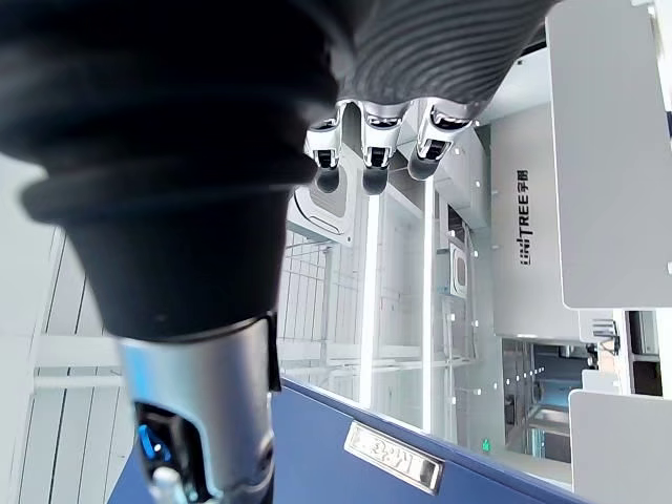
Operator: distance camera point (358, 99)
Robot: around 10.1 cm
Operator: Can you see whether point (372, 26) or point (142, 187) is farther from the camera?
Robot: point (372, 26)
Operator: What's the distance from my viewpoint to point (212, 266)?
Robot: around 6.1 cm
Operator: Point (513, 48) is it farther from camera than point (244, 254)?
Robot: yes
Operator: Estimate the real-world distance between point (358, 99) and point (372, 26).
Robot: around 2.4 cm
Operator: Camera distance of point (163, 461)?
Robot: around 7.8 cm
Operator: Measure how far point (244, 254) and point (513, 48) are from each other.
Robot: around 9.3 cm
